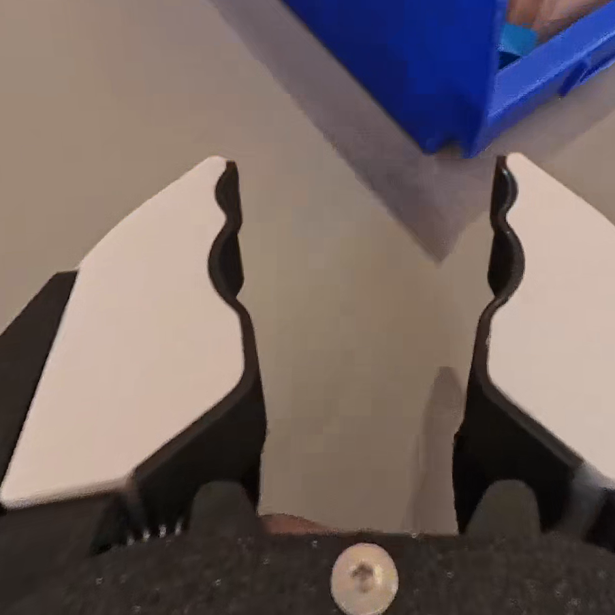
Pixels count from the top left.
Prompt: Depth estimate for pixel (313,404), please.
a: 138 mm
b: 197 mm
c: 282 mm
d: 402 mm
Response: b

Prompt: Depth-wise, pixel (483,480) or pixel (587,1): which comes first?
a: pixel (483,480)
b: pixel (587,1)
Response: a

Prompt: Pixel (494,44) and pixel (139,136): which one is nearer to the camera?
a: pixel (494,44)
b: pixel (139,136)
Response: a

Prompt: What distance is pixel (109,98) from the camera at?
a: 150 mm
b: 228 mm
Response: b

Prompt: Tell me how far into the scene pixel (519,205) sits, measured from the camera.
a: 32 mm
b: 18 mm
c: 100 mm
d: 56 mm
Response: c

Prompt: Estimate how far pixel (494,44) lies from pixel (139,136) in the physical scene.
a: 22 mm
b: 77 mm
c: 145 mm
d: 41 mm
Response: c

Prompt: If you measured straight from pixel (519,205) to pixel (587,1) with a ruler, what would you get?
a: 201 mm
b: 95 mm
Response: a

